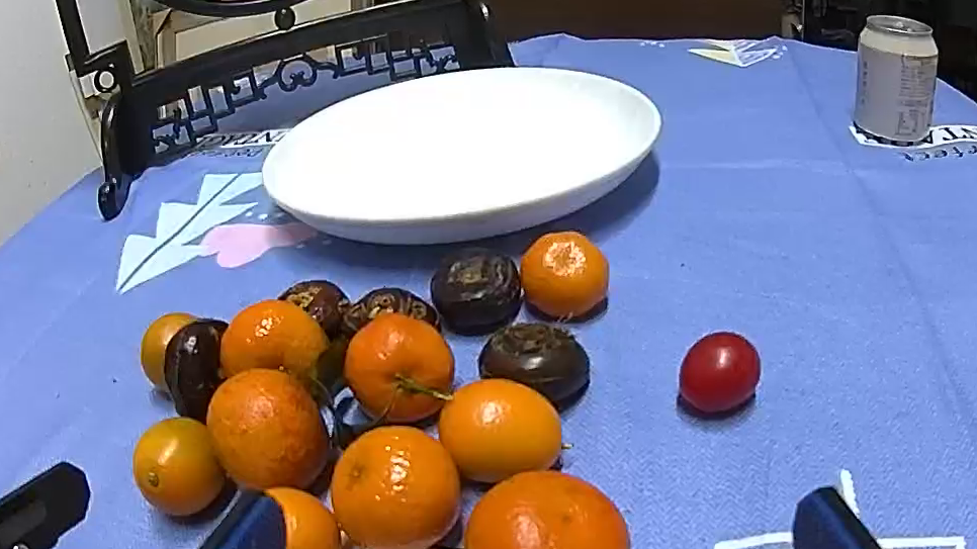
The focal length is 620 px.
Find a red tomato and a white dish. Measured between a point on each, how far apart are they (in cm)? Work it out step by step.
Red tomato: at (719, 377), depth ~ 21.2 cm
White dish: at (466, 154), depth ~ 41.5 cm
Difference across the image ~ 17.3 cm
Depth difference = 41.5 - 21.2 = 20.3 cm
Distance = sqrt(difference across the image**2 + depth difference**2) = sqrt(17.3**2 + 20.3**2) = 26.7 cm
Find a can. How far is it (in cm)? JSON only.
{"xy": [899, 58], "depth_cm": 36.2}
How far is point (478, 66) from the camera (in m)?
0.552
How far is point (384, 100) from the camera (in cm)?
46.1
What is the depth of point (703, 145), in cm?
41.1
